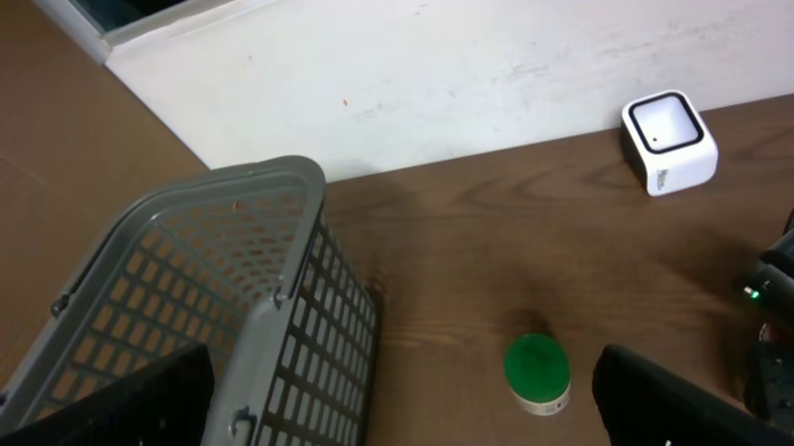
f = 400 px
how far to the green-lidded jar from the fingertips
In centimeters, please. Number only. 36.7
